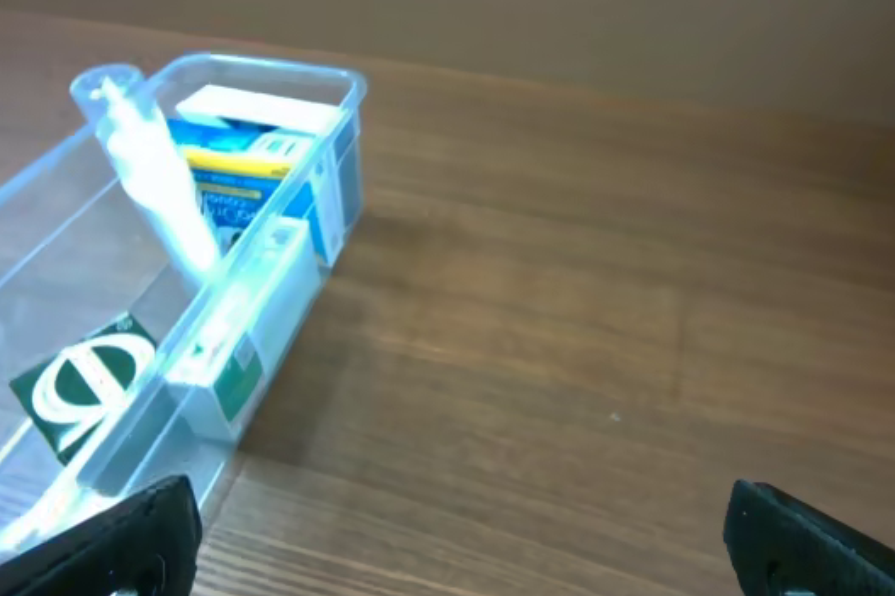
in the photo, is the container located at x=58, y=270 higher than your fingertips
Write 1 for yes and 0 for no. 1
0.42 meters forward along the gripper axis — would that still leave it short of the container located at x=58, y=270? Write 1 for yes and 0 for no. 0
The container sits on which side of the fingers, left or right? left
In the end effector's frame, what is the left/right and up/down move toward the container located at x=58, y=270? 0.242 meters left and 0.042 meters down
